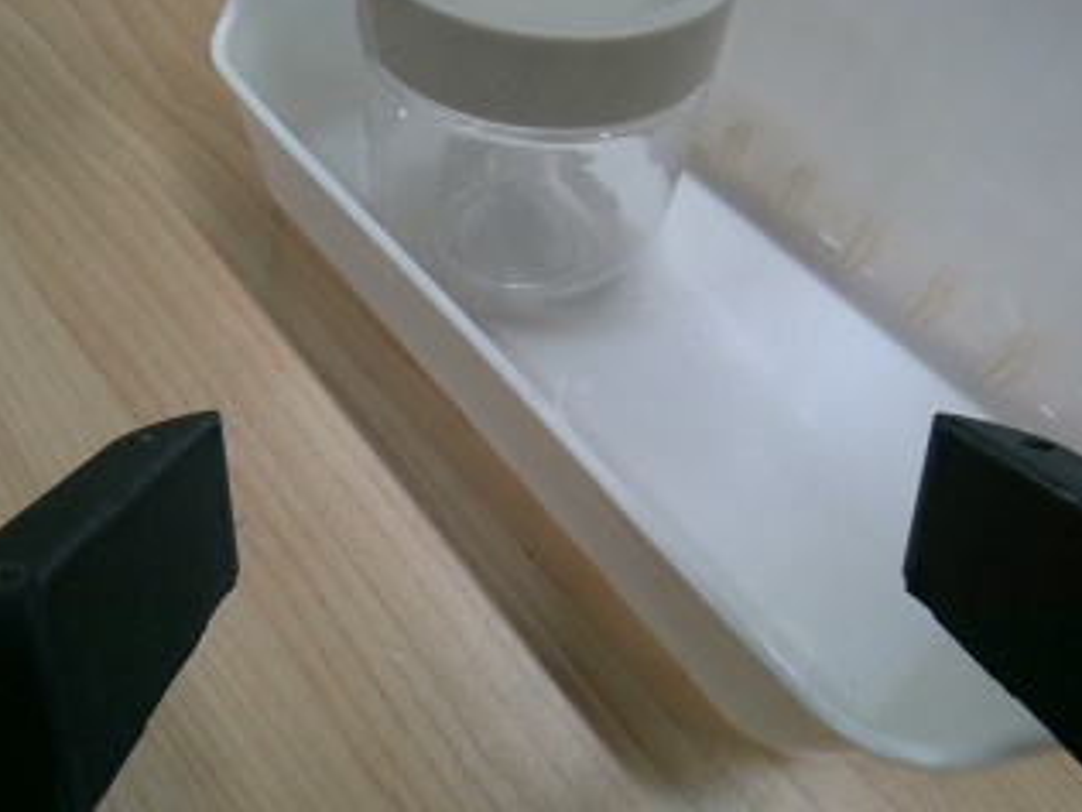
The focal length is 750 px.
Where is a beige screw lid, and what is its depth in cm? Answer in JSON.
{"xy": [559, 59], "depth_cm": 13.0}
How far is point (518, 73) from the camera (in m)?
0.132
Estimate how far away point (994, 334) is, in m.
0.197
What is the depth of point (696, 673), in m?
0.147
